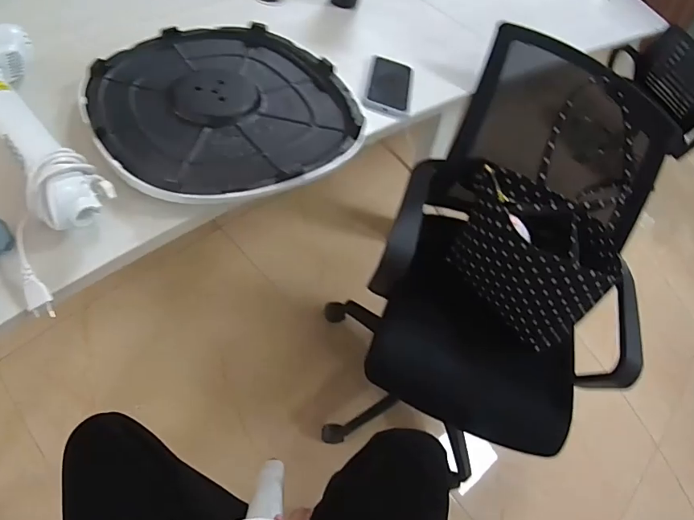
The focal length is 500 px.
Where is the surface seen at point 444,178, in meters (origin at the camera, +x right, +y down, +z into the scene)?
(0.219, -0.181, 1.069)

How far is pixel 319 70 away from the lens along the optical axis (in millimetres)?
782

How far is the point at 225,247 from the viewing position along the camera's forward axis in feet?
4.657

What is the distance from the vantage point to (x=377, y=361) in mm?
942

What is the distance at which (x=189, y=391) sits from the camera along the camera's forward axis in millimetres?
1217

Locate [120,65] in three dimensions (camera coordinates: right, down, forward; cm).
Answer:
(-34.4, -33.3, 70.3)

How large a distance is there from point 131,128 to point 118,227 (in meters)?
0.170

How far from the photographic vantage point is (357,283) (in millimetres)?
1514

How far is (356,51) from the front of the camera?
0.914 metres

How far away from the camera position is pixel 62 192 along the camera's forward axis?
1.610 feet

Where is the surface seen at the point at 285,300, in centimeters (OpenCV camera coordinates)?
(-17.6, 11.8, 141.2)

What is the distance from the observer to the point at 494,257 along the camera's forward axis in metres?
0.953

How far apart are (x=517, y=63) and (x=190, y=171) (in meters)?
0.732

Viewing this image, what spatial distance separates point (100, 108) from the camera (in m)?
0.644

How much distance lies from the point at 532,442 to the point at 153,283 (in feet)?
3.436
